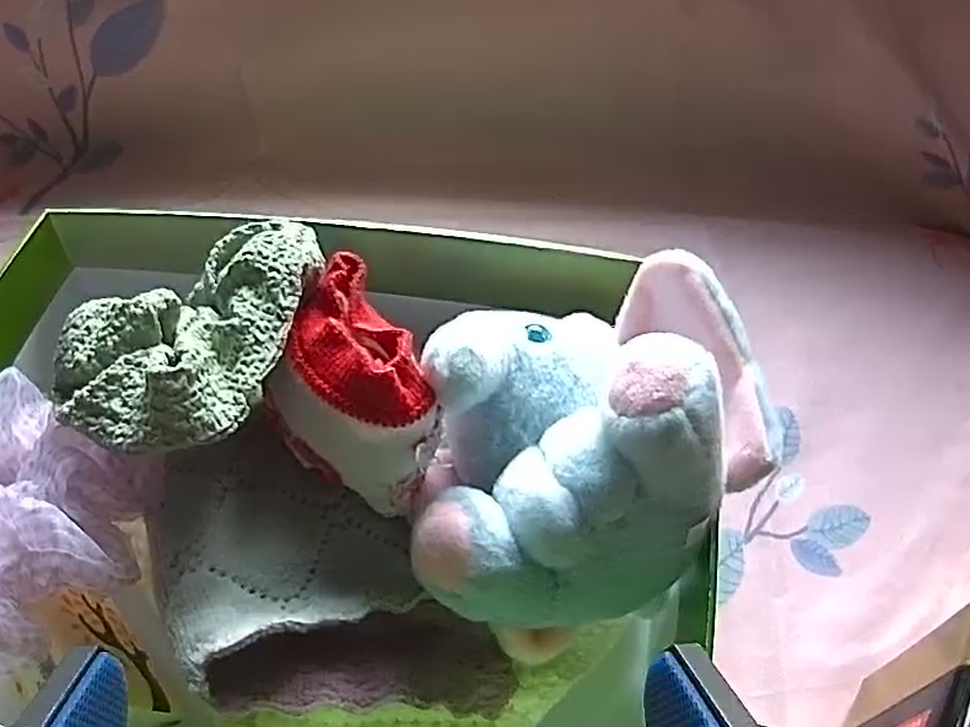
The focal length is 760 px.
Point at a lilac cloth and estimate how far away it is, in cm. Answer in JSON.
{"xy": [22, 507], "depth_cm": 18.1}
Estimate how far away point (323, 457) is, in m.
0.211
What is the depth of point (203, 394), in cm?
18.2
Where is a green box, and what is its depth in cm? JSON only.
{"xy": [418, 263], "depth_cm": 27.5}
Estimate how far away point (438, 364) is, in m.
0.196
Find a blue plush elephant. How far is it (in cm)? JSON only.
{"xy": [588, 457], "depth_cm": 18.4}
